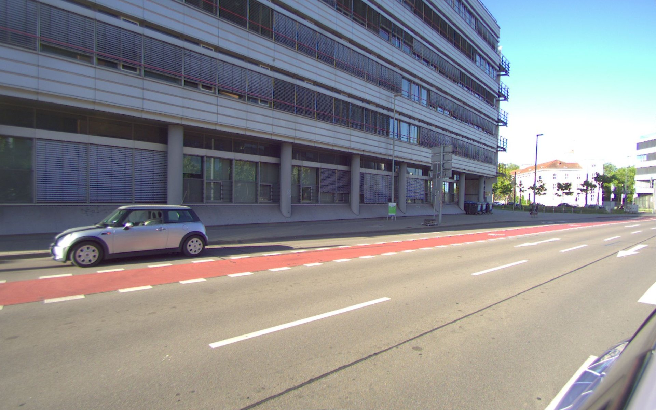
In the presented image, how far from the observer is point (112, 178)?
43.2ft

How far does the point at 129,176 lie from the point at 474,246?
1337cm

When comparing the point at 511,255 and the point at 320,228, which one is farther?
the point at 320,228

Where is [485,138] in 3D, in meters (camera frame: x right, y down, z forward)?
(18.23, -6.77, 38.18)

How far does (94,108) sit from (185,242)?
6537 mm

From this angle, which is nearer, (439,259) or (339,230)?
(439,259)

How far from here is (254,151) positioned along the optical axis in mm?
17767

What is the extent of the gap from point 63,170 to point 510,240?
17299 millimetres

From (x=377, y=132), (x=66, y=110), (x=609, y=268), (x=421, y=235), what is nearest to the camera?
(x=609, y=268)

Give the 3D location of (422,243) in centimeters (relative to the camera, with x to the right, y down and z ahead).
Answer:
(372, 152, 1282)

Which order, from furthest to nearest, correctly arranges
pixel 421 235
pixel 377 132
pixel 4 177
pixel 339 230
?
1. pixel 377 132
2. pixel 339 230
3. pixel 421 235
4. pixel 4 177

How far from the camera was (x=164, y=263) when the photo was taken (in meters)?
8.18

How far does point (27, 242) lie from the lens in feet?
33.4

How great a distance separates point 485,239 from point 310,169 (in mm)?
10761

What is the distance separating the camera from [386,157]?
24.9 m

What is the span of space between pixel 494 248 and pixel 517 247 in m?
1.11

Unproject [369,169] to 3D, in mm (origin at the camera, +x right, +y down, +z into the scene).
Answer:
(3348, -2167, 24491)

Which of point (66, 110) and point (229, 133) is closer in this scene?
point (66, 110)

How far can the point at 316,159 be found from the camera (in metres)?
21.0

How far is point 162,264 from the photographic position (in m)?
8.16

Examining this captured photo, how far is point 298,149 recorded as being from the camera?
65.4 ft

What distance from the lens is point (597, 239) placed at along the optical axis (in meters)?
14.3

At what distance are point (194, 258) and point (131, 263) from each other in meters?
1.45
